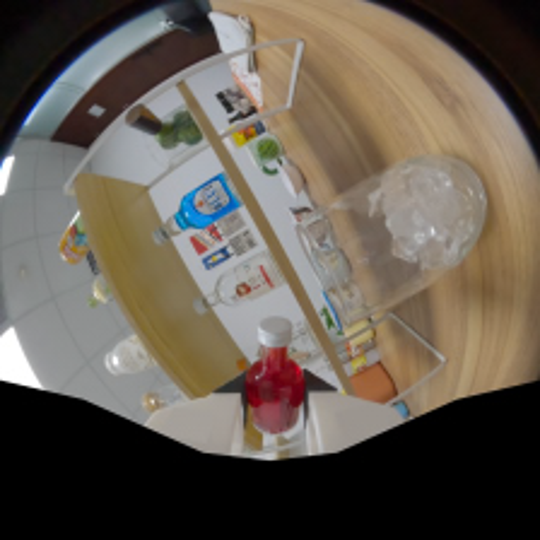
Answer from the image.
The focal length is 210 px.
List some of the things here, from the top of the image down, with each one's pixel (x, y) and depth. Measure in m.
blue liquid bottle: [215, 198], 0.174 m
clear pitcher with ice: [391, 235], 0.080 m
clear glass bottle: [256, 276], 0.192 m
clear glass bottle: [128, 355], 0.214 m

